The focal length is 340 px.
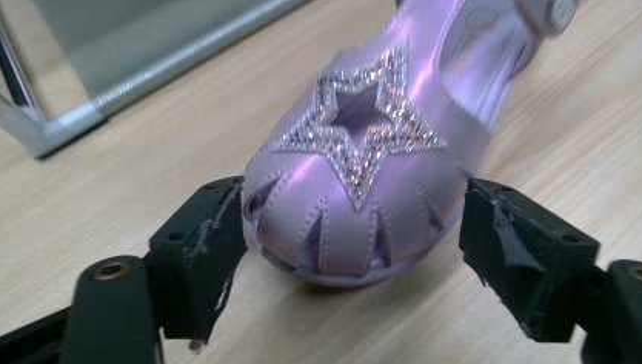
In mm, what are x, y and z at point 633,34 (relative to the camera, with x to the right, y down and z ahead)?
(159, -75, 169)

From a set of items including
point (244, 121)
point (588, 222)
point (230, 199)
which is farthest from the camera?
point (244, 121)

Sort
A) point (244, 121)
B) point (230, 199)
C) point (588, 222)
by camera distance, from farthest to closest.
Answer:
point (244, 121)
point (588, 222)
point (230, 199)

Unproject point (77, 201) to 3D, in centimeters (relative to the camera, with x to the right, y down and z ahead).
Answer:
(-11.0, 0.9, 15.1)

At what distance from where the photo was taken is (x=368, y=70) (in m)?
0.09

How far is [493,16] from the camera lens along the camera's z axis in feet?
0.32

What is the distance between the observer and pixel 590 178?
0.437ft

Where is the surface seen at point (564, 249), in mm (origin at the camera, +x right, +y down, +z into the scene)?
(46, 13, 62)

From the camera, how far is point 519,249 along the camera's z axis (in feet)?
0.24

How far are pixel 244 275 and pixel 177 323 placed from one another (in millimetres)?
60

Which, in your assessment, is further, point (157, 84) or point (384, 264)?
point (157, 84)

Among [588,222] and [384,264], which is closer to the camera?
[384,264]

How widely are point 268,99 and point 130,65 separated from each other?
8.8 centimetres

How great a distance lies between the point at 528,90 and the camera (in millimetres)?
158

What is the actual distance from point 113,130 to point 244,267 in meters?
0.10

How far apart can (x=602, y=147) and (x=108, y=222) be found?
0.21m

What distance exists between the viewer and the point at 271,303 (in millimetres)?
121

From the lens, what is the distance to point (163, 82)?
0.18m

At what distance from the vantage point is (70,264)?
136 mm

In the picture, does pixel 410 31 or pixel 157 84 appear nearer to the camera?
pixel 410 31

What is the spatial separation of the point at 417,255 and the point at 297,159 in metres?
0.05

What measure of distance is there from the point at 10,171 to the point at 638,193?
278 millimetres

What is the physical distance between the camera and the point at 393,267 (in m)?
0.10
